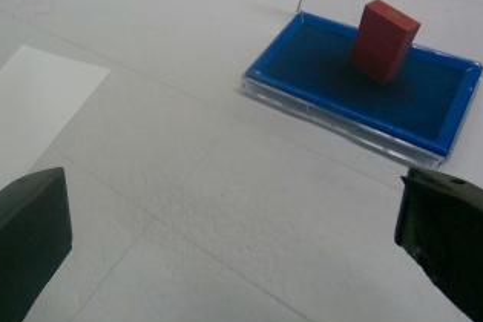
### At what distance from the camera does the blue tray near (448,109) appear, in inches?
8.0 in, roughly.

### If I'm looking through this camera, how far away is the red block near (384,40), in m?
Close to 0.201 m.

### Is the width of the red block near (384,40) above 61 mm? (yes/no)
no

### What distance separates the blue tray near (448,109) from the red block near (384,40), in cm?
Looks like 5.9 cm.

